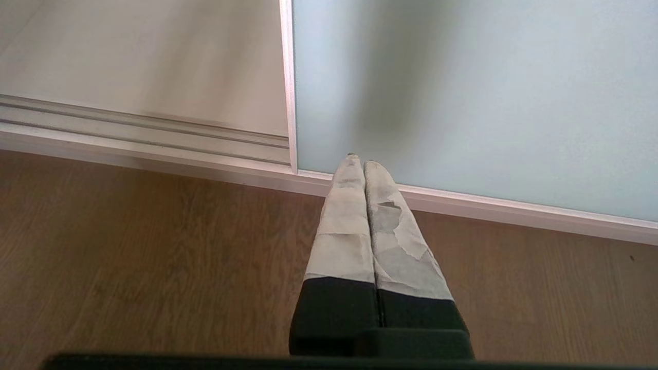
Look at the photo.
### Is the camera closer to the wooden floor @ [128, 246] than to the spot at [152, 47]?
Yes

